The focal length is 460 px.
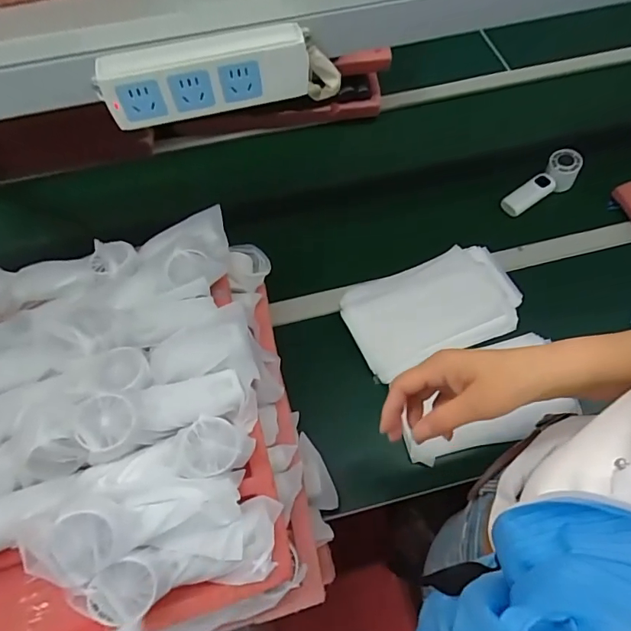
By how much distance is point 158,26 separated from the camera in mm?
363

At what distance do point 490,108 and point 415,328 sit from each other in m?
0.654

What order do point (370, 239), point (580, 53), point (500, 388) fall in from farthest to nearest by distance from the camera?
point (580, 53) → point (370, 239) → point (500, 388)

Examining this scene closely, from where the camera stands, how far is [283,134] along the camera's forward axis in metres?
0.950

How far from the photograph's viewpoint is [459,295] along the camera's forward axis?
736mm

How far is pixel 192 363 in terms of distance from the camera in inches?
18.96

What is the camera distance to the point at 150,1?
0.390 meters

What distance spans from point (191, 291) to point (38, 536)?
0.272 metres

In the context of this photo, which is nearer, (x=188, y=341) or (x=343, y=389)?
(x=188, y=341)

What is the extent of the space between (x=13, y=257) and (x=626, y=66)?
4.576ft

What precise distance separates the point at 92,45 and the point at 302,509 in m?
0.488

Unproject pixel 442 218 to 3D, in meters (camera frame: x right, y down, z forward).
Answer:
(0.232, -0.176, 0.845)

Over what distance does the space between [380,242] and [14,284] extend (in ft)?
1.900

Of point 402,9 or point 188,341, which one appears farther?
point 188,341

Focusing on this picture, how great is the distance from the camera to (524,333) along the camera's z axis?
0.722 m

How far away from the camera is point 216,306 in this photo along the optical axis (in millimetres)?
533

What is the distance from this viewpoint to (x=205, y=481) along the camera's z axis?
1.408 ft

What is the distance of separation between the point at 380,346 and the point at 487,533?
0.305m

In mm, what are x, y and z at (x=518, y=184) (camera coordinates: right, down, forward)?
(375, -242, 856)

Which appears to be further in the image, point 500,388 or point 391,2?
point 391,2

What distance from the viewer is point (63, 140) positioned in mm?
856

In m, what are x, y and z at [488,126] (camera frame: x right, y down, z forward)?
(0.409, -0.447, 1.096)

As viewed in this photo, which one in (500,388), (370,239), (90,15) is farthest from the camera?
(370,239)
